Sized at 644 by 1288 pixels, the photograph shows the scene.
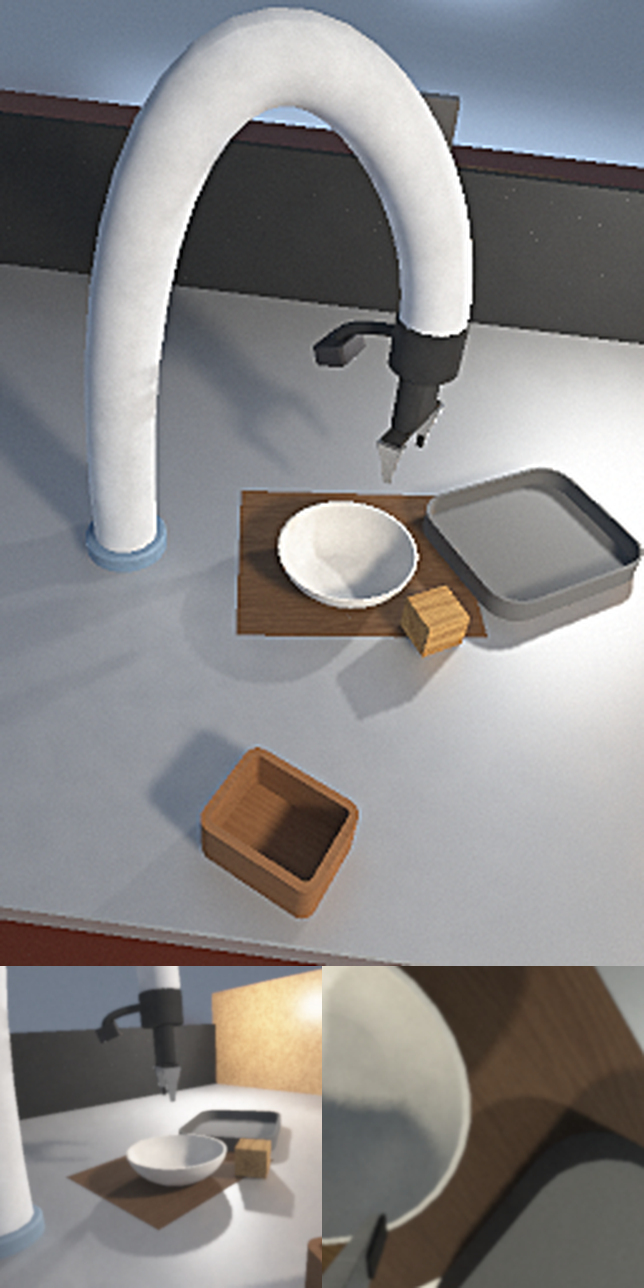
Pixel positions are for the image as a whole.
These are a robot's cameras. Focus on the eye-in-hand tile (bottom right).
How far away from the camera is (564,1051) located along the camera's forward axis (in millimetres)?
219

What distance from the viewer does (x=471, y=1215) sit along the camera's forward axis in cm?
27.3

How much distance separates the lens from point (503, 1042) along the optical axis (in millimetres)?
219

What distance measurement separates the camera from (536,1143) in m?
0.247

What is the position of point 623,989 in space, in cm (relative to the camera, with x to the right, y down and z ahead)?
(7.1, -6.9, 20.3)

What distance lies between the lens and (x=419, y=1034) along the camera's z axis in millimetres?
205

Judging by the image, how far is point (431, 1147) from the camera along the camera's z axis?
222 mm

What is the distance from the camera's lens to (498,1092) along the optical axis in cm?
23.3

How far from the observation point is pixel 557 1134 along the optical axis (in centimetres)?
24.3

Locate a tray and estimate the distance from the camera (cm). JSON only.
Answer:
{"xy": [608, 1282], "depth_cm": 28.8}
